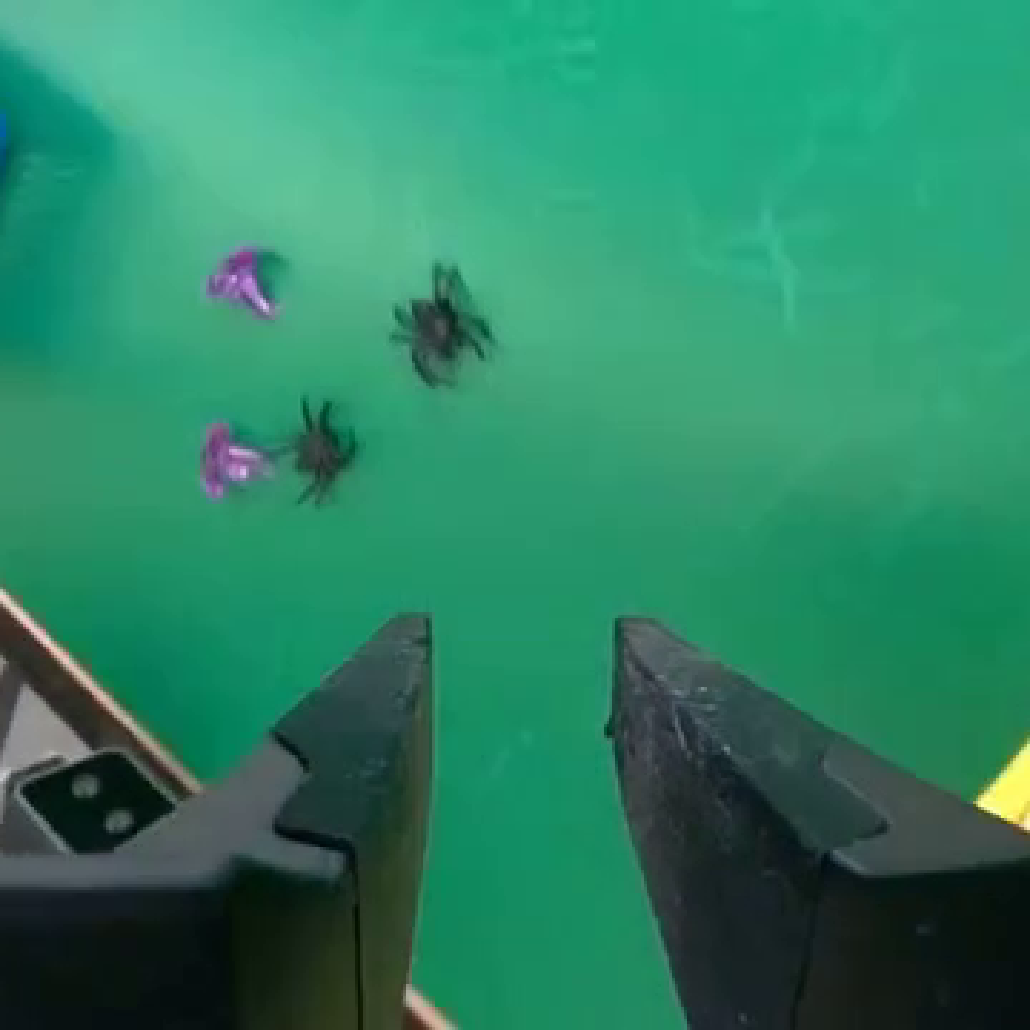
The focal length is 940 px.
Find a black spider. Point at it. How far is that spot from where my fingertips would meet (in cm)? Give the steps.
Where the fingertips would meet: pixel (544, 667), depth ≈ 10.9 cm
Black spider: pixel (442, 327), depth ≈ 26.0 cm
Ahead = object depth − fingertip depth = 26.0 − 10.9 = 15.1 cm
Right of the fingertips ≈ -1.4 cm
Down from the fingertips ≈ -6.9 cm
Straight-line distance = √(ahead² + right² + down²) = √(15.1² + (-1.4)² + (-6.9)²) = 16.7 cm
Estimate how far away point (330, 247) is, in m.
0.281
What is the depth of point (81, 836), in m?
0.289
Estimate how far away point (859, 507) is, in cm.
20.4
